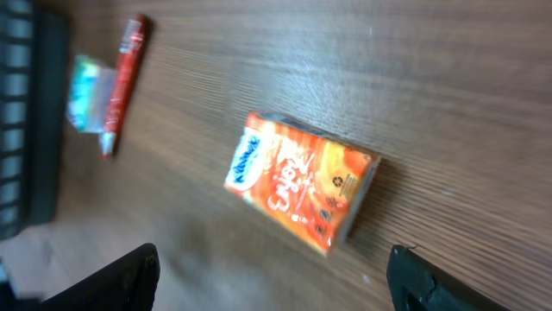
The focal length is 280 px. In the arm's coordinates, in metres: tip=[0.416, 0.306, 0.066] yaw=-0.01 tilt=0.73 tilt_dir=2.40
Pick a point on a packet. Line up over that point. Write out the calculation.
Packet: at (299, 175)
Going straight down, the gripper lands at: (325, 232)
Gap right in the image ≈ -0.013 m
Gap up in the image ≈ 0.026 m
Image right, in the arm's axes = (cos(yaw), sin(yaw)) = (cos(-0.01), sin(-0.01)) = (1.000, -0.010)
Image up, in the arm's axes = (-sin(yaw), cos(yaw)) = (0.010, 1.000)
Move = gap right · image right + gap up · image up = -0.013 · (1.000, -0.010) + 0.026 · (0.010, 1.000) = (-0.013, 0.026) m
Target = tip + move = (0.416, 0.306) + (-0.013, 0.026) = (0.403, 0.332) m
Length of the move = √((-0.013)² + 0.026²) = 0.029 m
Already lined up (within 0.02 m)? 0.029 ≥ 0.02, so no
